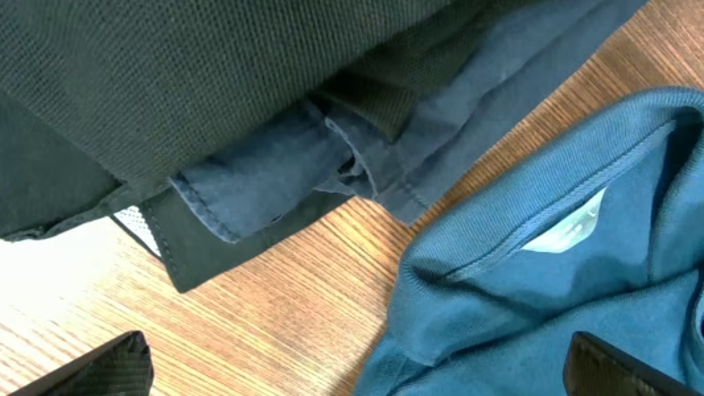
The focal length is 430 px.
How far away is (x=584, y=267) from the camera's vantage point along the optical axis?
213 mm

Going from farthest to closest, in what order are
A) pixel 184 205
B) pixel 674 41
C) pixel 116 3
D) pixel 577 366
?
pixel 674 41 → pixel 184 205 → pixel 577 366 → pixel 116 3

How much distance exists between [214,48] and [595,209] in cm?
19.2

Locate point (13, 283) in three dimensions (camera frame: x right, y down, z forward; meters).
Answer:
(-0.154, 0.039, 0.197)

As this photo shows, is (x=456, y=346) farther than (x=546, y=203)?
Yes

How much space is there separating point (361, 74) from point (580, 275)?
17.4 centimetres

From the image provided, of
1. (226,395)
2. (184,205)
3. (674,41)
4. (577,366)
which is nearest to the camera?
(577,366)

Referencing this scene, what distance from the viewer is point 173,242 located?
0.14 metres

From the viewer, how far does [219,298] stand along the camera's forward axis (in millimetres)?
208

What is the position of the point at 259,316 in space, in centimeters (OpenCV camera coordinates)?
(-4.6, 5.9, 21.3)

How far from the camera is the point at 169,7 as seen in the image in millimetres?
68

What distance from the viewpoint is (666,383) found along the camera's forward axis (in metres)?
0.07

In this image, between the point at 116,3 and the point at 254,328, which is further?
the point at 254,328

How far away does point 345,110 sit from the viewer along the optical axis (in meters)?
0.10

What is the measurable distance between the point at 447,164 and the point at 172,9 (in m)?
0.10

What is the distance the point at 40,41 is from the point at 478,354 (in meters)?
0.21

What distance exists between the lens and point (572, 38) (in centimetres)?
12.9

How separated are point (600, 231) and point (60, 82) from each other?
0.727ft

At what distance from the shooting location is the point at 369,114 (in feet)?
0.34

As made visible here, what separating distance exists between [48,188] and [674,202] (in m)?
0.25

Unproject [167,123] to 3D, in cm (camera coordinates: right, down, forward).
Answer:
(-3.5, -1.4, 8.2)

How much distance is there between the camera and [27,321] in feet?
0.67
